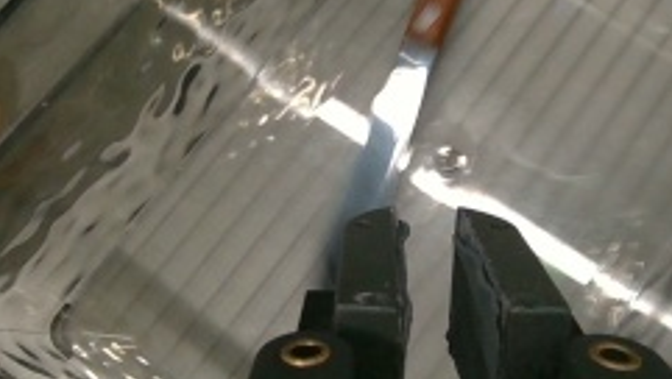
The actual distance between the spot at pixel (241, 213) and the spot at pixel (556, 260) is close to 10.6 cm.
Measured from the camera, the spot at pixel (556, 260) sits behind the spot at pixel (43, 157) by 4.1 cm.
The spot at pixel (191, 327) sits 19.9 cm from the camera.
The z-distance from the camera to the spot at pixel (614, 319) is 18.9 cm.
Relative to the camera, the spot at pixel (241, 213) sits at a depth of 20.7 cm.
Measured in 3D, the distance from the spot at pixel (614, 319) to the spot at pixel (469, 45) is 10.6 cm.
